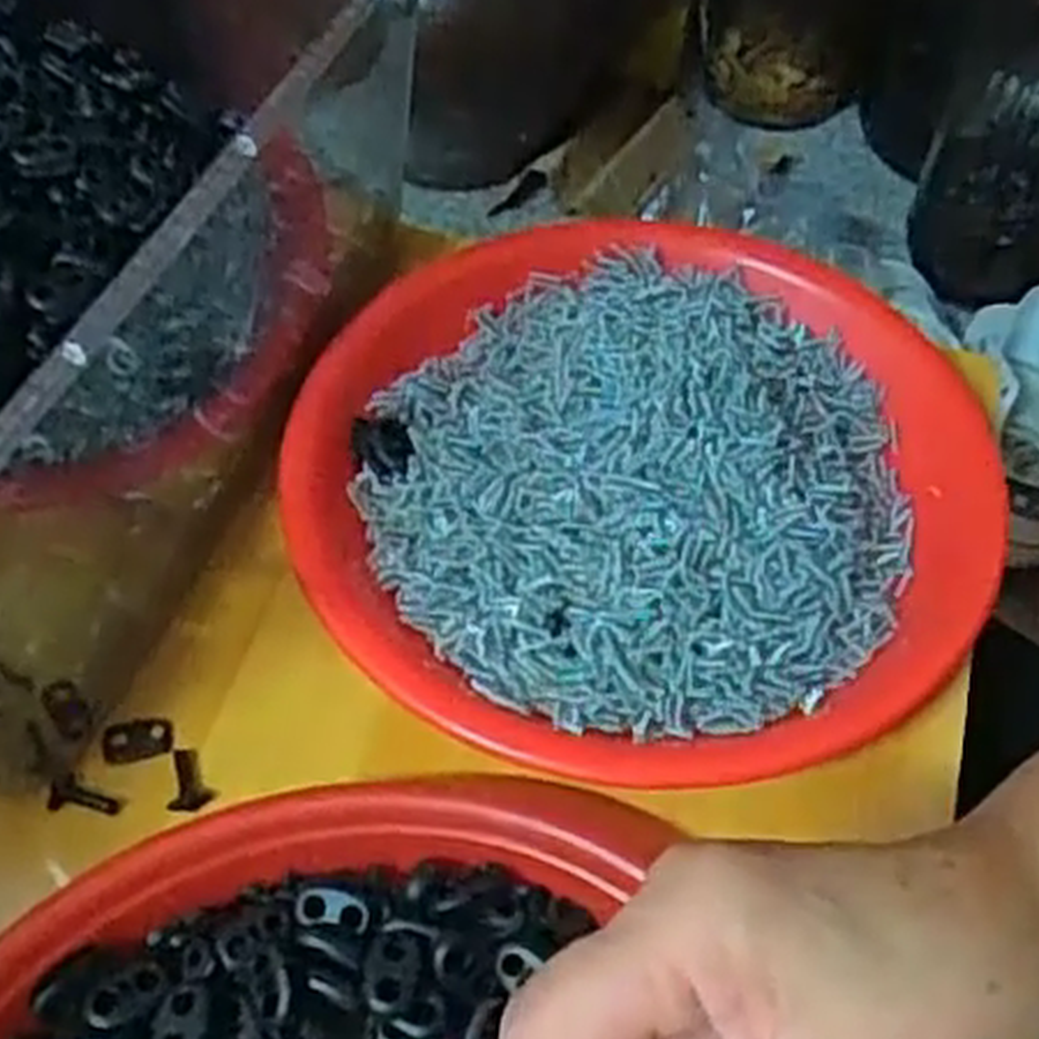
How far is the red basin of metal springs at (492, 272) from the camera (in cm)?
43.4
